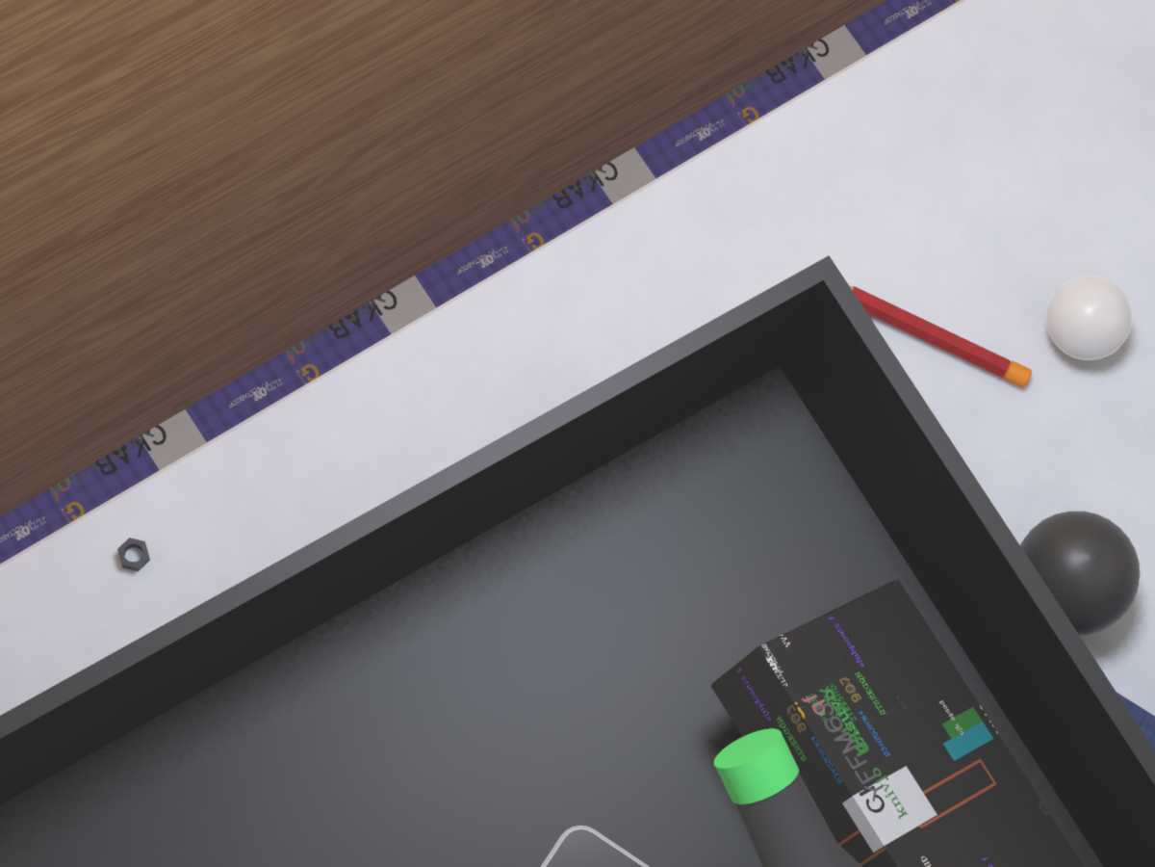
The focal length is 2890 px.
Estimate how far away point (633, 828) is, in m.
1.289
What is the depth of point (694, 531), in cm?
133.2
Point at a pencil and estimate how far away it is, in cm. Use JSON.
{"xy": [943, 338], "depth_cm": 136.6}
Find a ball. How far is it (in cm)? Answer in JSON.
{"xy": [1085, 567], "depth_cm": 128.9}
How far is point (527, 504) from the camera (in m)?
1.321
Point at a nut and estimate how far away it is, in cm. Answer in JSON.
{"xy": [129, 545], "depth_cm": 130.3}
